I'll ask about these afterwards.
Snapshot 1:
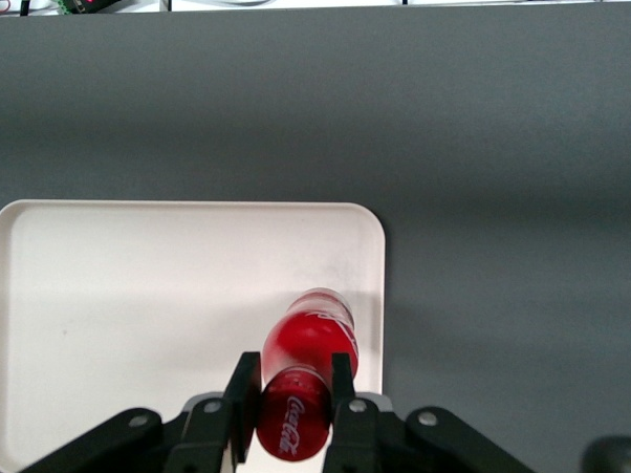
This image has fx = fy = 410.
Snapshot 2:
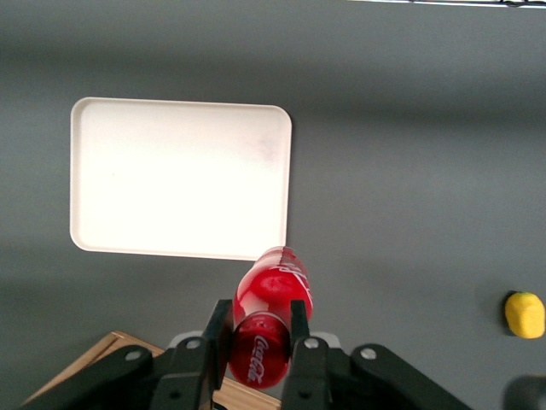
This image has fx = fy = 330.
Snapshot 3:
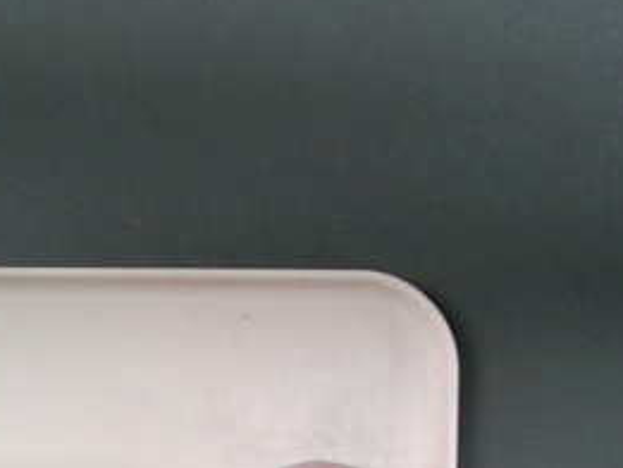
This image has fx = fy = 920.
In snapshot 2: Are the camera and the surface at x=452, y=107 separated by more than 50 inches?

no

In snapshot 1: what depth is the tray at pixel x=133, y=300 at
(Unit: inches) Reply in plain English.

The tray at pixel x=133, y=300 appears at a camera distance of 15.2 inches.

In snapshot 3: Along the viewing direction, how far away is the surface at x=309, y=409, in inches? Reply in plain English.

The range from the camera to the surface at x=309, y=409 is 12.8 inches.

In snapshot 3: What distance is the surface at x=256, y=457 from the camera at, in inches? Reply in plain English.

Along the camera's viewing axis, the surface at x=256, y=457 is 12.7 inches out.

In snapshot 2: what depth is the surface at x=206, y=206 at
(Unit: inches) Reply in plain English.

The estimated depth of the surface at x=206, y=206 from the camera is 22.6 inches.

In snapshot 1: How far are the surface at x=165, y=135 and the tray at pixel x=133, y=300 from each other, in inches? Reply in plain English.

The surface at x=165, y=135 and the tray at pixel x=133, y=300 sit about 6.3 inches from each other.

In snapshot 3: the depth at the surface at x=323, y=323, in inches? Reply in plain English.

From the lens, the surface at x=323, y=323 is about 12.9 inches away.

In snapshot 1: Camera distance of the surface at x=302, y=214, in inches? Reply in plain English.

In camera coordinates, the surface at x=302, y=214 has a depth of 14.8 inches.

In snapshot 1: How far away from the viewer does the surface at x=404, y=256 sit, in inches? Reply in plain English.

The distance between the camera and the surface at x=404, y=256 comes out to 14.6 inches.

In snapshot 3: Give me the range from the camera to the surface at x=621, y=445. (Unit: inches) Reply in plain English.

The surface at x=621, y=445 has a depth from the camera of 12.6 inches.

